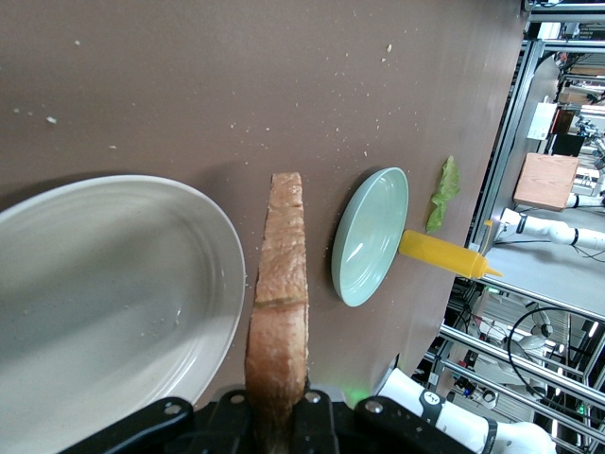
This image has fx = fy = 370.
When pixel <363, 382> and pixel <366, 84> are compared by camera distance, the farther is pixel <363, 382>.
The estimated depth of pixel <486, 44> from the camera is 777 millimeters.
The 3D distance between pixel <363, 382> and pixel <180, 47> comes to 742 millimeters.
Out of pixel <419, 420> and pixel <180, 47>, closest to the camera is pixel <419, 420>.
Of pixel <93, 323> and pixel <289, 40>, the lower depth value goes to pixel <93, 323>.
